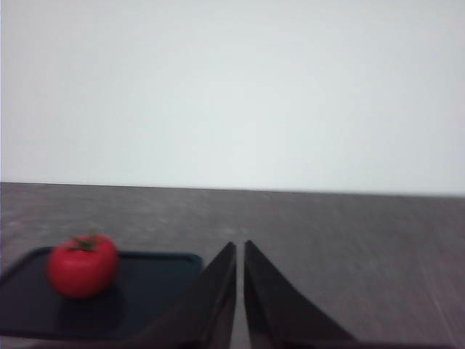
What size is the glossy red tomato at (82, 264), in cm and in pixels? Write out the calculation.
Real size ≈ 7.4 cm
Edges: (78, 236), (87, 296)
Size in the image = sqrt((87 - 78)^2 + (296 - 236)^2) = 61 px
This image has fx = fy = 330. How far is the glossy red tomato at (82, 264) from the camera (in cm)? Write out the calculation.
Distance from the camera = focal length * real size / size in the image = 330 * 7.4 / 61 = 40.0 cm
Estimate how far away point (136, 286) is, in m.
0.431
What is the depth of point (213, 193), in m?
0.738
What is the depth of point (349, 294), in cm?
42.2
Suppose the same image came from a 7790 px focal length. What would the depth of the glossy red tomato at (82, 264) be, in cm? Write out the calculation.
Distance from the camera = focal length * real size / size in the image = 7790 * 7.4 / 61 = 945.0 cm
